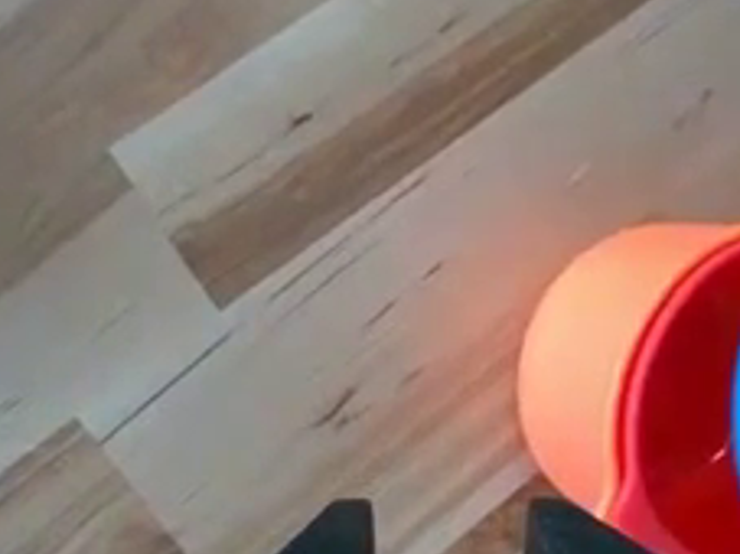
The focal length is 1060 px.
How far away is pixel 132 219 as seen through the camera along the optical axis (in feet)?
0.773

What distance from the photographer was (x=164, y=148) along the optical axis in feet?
0.777

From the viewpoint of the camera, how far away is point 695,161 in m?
0.291

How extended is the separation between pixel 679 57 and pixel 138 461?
0.174m

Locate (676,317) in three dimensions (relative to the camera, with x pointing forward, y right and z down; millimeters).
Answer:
(223, 65, 9)

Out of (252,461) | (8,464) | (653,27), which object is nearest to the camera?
(8,464)

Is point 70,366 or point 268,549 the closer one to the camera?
point 70,366

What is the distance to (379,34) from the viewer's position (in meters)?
0.253

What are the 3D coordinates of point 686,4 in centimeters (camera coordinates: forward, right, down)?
(28.3, 8.3, -7.1)

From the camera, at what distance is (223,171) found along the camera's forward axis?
24.2 cm

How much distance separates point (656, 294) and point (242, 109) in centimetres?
10.0

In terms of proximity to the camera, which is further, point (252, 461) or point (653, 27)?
point (653, 27)

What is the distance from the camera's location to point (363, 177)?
255mm

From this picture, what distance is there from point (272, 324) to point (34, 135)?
0.068m

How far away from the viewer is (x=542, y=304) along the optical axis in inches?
10.56

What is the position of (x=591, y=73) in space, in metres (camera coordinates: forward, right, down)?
(0.275, 0.057, -0.051)

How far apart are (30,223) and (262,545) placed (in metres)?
0.094

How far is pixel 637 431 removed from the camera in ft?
0.728

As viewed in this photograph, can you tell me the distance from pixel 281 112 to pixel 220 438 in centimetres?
7.7

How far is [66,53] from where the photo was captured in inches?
8.95

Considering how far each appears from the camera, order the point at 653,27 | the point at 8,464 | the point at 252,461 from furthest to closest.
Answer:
the point at 653,27, the point at 252,461, the point at 8,464
